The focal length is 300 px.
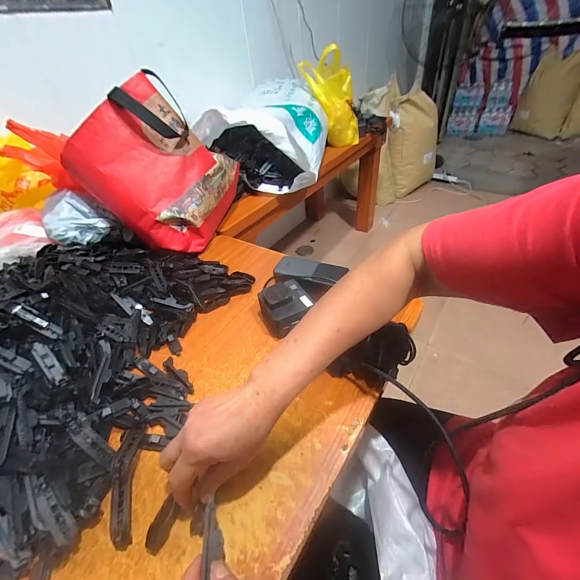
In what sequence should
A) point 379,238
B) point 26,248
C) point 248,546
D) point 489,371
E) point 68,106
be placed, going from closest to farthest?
point 248,546 < point 26,248 < point 489,371 < point 68,106 < point 379,238

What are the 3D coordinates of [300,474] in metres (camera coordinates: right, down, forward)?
(0.011, 0.206, 0.334)

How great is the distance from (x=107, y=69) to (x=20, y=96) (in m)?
0.366

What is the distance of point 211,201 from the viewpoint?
678 mm

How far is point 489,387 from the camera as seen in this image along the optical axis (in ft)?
3.354

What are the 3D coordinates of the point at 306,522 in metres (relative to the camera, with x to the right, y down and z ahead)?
(0.016, 0.234, 0.302)

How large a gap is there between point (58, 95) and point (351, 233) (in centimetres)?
148.9

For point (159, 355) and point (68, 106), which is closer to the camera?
point (159, 355)

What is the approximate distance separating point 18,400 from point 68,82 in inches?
52.39

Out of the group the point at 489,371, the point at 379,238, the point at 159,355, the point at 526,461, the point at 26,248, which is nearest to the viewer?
the point at 526,461

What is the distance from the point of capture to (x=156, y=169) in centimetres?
61.5

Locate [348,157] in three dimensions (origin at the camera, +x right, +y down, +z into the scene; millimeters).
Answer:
(240, -541, 1227)

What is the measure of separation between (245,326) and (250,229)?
43.8 centimetres

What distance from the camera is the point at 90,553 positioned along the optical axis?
30.0 centimetres

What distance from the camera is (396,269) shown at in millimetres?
314

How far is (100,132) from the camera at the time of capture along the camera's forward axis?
0.576 meters

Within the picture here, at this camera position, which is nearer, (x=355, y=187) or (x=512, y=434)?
(x=512, y=434)

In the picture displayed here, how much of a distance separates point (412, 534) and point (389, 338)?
0.230 m

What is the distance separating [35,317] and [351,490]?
21.07 inches

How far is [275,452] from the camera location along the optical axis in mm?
352

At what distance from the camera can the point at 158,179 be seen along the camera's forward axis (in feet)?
2.020

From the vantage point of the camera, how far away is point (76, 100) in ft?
4.096
